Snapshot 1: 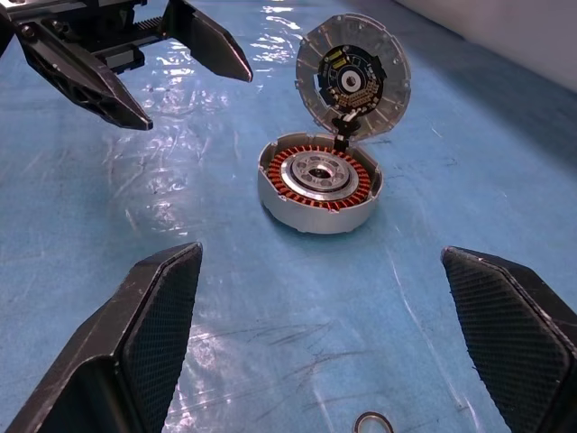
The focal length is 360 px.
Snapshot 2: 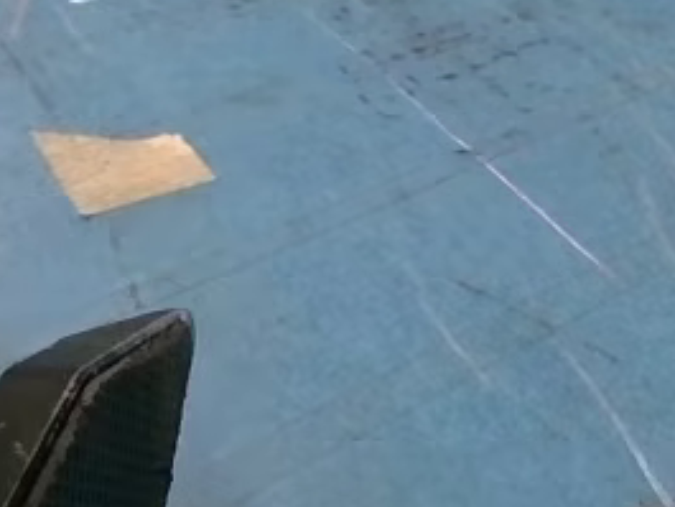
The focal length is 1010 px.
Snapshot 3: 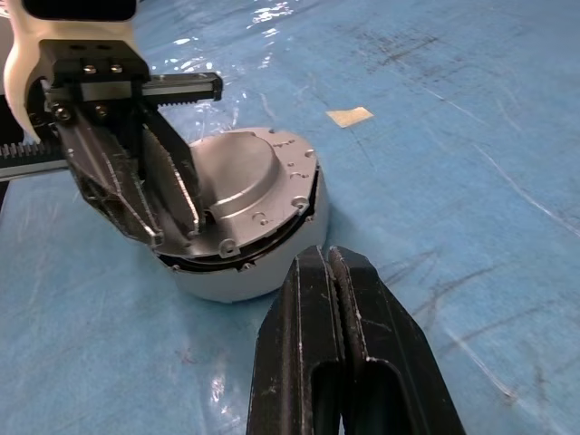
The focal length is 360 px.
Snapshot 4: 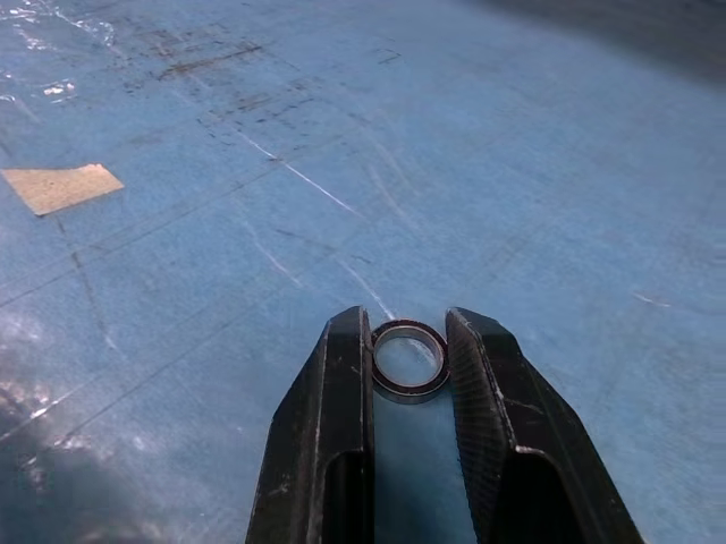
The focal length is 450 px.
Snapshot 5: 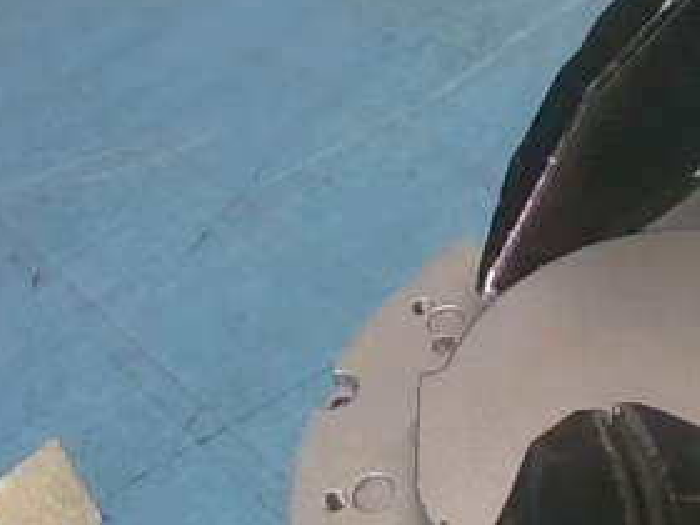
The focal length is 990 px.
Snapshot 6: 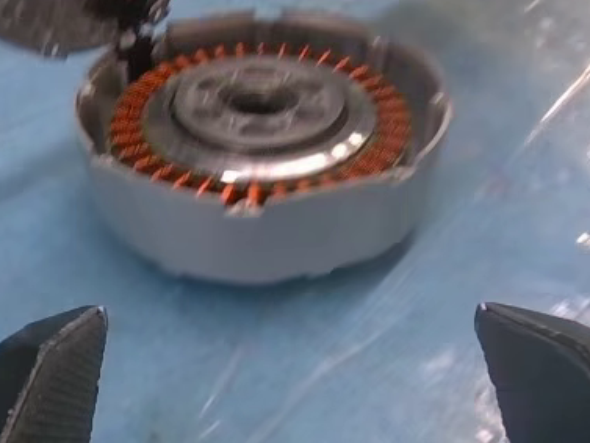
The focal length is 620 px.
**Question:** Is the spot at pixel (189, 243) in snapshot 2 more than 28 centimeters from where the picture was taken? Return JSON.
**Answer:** {"result": false}

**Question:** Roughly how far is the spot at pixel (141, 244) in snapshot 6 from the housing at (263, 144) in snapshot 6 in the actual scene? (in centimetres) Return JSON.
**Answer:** {"result_cm": 3.7}

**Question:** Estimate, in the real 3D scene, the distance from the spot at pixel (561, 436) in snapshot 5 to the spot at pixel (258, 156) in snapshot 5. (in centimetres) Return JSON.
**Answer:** {"result_cm": 16.2}

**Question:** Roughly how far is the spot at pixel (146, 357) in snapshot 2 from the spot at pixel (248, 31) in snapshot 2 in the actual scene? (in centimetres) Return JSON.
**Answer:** {"result_cm": 14.9}

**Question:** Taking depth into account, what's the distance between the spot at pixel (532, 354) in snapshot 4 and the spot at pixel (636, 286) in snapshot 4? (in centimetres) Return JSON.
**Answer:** {"result_cm": 4.9}

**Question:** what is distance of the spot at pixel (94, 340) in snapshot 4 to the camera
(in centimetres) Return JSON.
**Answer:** {"result_cm": 10.0}

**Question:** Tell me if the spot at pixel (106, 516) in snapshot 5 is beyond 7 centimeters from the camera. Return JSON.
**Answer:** {"result": true}

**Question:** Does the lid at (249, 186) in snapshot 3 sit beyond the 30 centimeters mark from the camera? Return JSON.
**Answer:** {"result": false}

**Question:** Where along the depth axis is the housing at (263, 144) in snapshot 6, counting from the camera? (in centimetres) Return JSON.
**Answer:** {"result_cm": 14.9}

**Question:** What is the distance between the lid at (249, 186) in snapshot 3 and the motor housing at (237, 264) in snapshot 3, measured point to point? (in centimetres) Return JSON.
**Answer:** {"result_cm": 3.3}

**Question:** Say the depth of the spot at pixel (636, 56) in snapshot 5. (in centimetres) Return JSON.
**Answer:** {"result_cm": 13.6}

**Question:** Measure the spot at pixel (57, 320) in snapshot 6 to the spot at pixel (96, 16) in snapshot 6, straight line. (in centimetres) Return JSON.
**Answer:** {"result_cm": 10.9}

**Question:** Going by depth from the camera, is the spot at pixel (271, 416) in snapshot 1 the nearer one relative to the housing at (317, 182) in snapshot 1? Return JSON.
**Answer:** {"result": true}

